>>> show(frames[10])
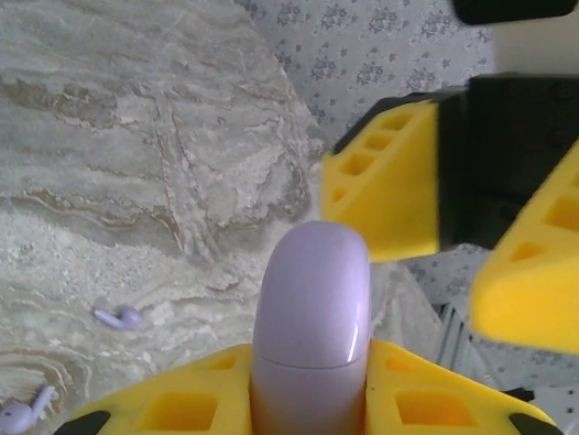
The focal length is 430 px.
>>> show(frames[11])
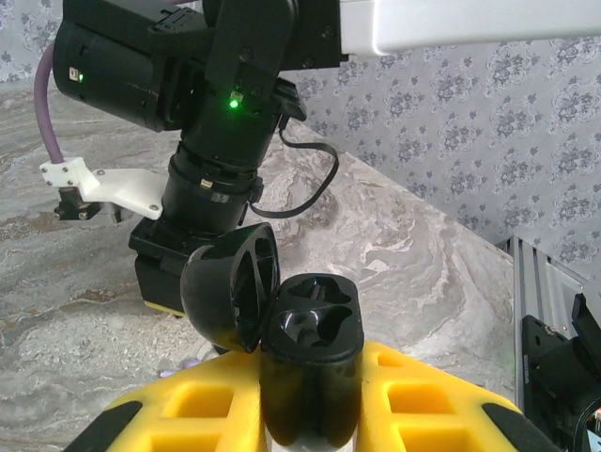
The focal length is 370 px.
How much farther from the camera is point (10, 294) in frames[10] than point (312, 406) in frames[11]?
0.211 m
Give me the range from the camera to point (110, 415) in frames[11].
0.059 m
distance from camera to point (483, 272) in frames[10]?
0.090 m
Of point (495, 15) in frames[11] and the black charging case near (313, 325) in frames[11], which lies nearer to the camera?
the black charging case near (313, 325) in frames[11]
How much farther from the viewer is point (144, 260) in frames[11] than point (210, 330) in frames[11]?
0.191 m
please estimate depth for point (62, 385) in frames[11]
0.257 m
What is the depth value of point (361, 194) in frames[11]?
0.585 m
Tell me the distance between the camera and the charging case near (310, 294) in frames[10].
0.072 m
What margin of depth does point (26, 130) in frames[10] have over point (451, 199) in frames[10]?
0.168 m
